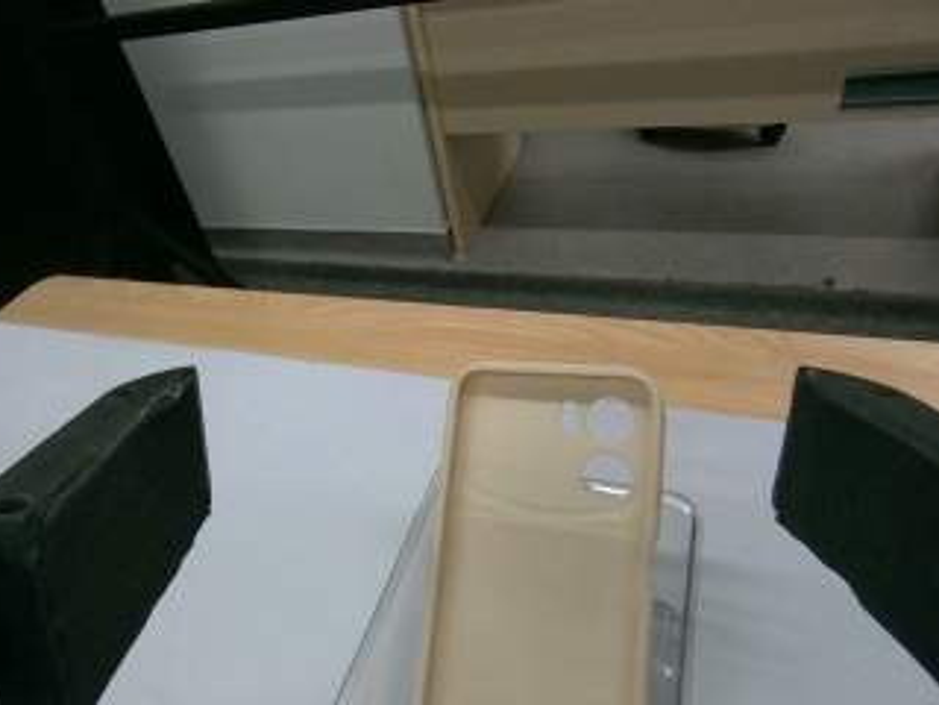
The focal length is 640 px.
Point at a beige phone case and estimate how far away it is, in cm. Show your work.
Location: (544, 533)
Endpoints: (439, 530), (650, 543)
Span in the image = √((650 - 439)² + (543 - 530)²) = 211 px
Physical span ≈ 7.7 cm
Distance = focal length · physical span / span in the image = 640 · 7.7 / 211 = 23.4 cm
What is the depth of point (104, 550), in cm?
6.7
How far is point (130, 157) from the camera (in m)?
1.465
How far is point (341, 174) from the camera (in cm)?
160.2
